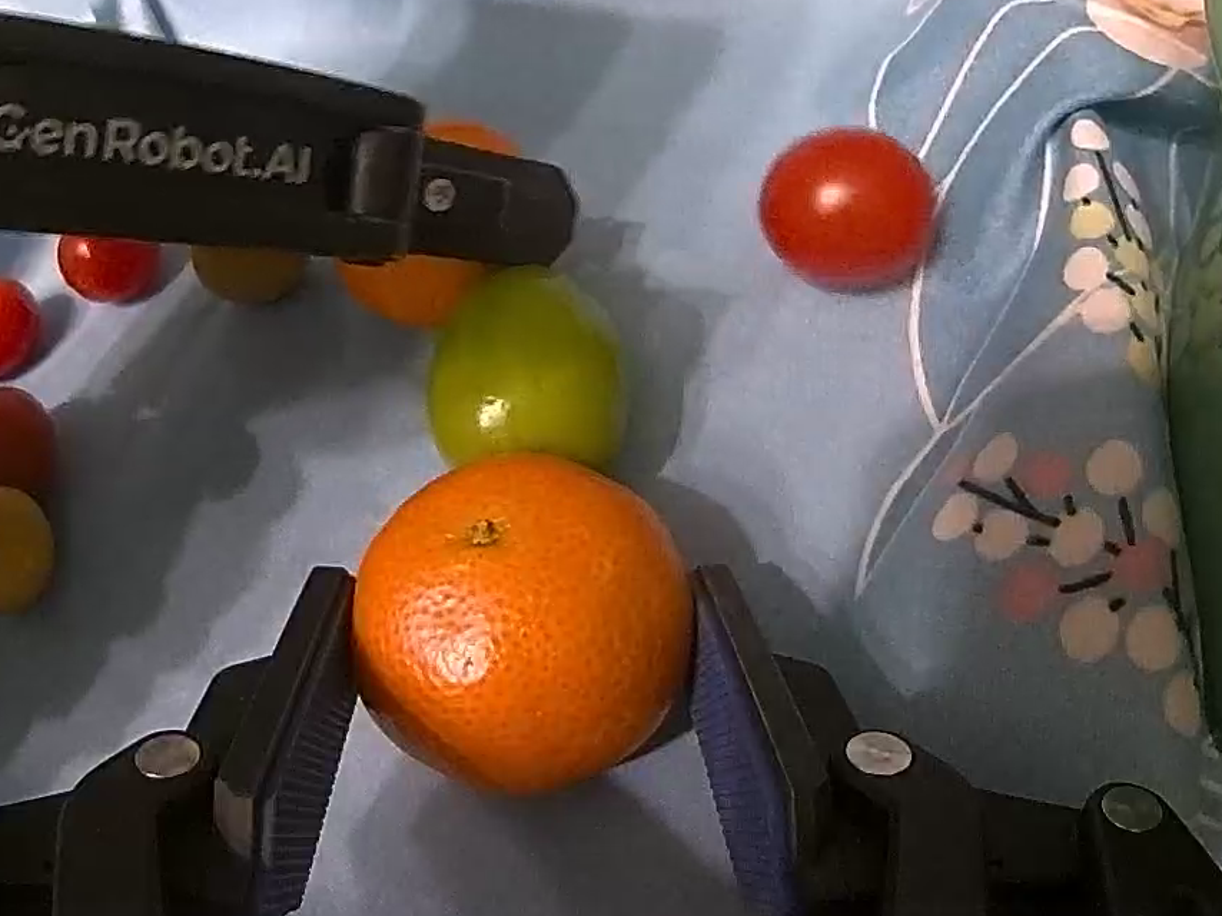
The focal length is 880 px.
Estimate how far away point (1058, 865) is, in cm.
5.9
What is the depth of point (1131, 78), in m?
0.124
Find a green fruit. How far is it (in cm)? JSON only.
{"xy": [522, 368], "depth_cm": 13.8}
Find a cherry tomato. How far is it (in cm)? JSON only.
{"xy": [846, 209], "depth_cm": 14.1}
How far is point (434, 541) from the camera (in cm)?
10.5
